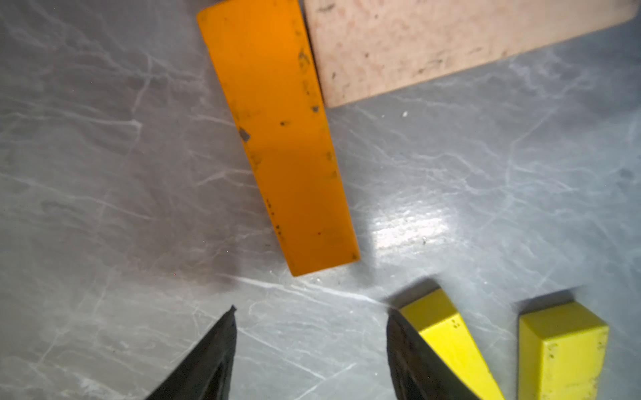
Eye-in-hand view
Pixel (316, 288) is how far from the camera?
Answer: 10.9 centimetres
Need to know if pixel (388, 283) is further from the camera than pixel (181, 144). Write 1 for yes and 0 for no.
Answer: 1
Pixel (388, 283) is how far from pixel (105, 22)?
Answer: 14.3 centimetres
Tell me the distance from the viewpoint to pixel (514, 206).
Answer: 9.6 centimetres
How far is pixel (181, 144) to pixel (556, 246)?
Answer: 16.8 centimetres
As seen in the photo, which lies farther from the camera: pixel (105, 22) or pixel (556, 246)?
Answer: pixel (556, 246)
